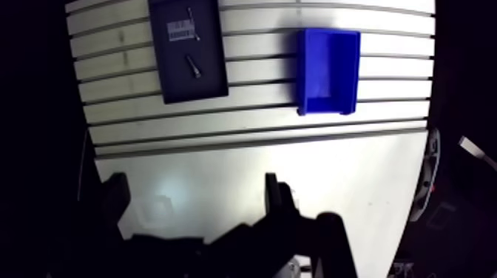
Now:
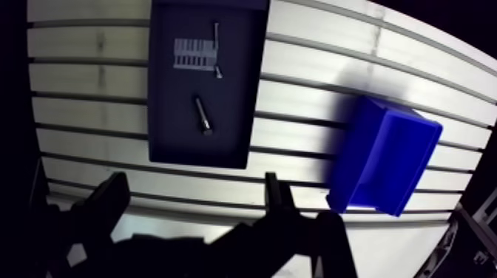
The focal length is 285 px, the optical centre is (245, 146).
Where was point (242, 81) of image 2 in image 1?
[213, 39]
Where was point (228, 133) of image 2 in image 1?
[213, 76]
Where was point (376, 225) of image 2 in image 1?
[352, 135]
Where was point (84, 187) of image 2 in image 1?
[123, 143]
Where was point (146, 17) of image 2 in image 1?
[147, 15]
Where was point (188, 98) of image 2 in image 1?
[182, 58]
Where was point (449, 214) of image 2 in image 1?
[425, 121]
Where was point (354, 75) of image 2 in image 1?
[288, 18]
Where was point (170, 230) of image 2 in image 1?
[188, 162]
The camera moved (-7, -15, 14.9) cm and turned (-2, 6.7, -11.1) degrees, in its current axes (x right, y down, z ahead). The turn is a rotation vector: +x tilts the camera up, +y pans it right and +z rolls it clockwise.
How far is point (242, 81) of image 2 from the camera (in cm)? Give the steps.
In image 1: (213, 39)
Lens distortion: too large to triangulate
Depth ~ 33.2 cm
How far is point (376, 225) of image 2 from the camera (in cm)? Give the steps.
In image 1: (352, 135)
Lens distortion: too large to triangulate
Depth ~ 46.7 cm
